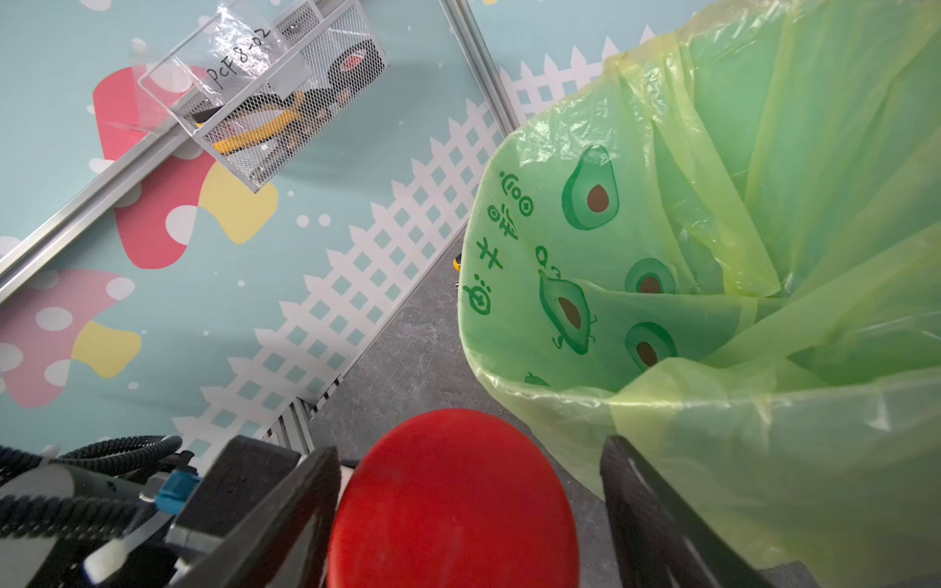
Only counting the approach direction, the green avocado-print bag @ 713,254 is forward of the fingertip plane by 8 inches.
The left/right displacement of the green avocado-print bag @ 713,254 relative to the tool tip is 8 inches right.
